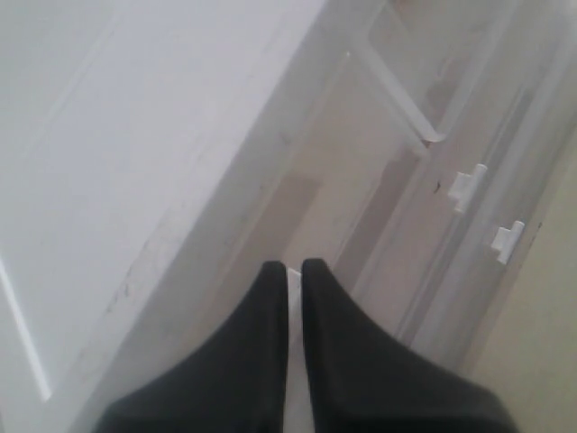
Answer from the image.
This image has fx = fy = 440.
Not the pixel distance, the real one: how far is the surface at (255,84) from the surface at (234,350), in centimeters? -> 11 centimeters.
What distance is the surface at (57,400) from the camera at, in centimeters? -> 14 centimeters.
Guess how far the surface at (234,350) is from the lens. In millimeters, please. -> 74 millimeters.
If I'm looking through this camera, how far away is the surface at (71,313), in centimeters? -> 17 centimeters.
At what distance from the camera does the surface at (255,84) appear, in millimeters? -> 160 millimeters.
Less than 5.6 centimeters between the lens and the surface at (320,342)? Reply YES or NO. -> NO.
